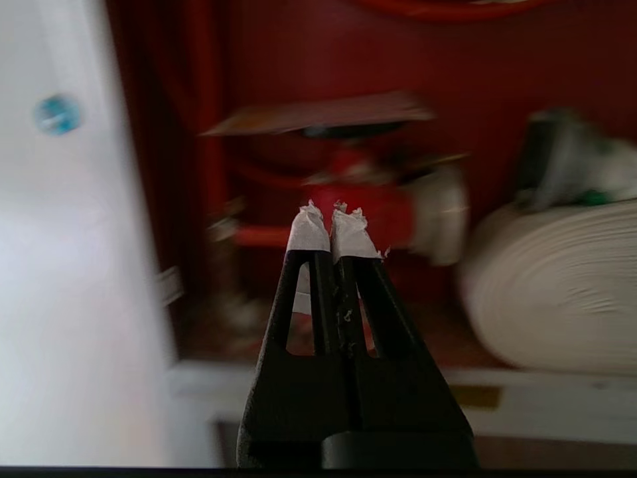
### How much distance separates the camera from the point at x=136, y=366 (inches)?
~30.4 in

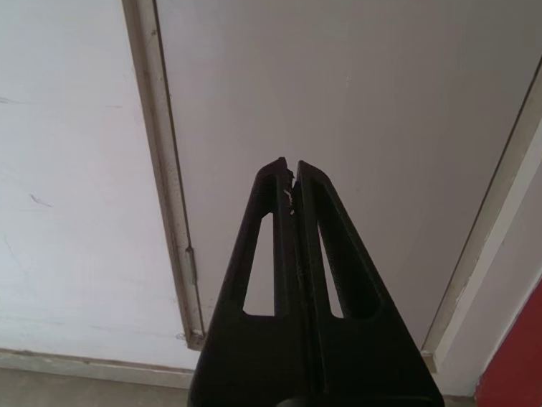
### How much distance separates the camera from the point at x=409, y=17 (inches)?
~23.0 in

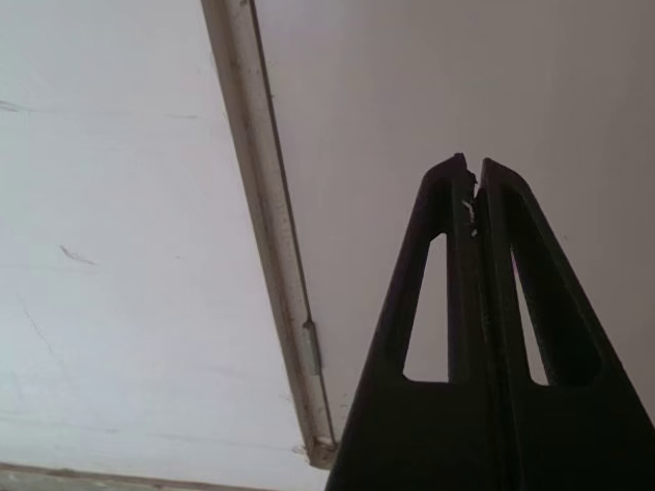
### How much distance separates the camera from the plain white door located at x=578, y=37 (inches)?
~21.1 in

